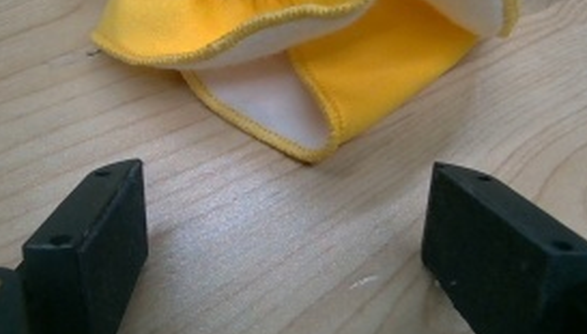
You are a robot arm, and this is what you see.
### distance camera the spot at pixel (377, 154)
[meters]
0.122 meters

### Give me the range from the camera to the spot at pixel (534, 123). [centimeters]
13.2 centimeters

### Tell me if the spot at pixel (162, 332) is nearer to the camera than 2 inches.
No

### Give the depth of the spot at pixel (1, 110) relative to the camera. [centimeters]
11.7 centimeters

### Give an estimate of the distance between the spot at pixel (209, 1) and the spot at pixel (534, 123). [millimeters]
92 millimeters

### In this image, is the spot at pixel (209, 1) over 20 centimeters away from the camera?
No

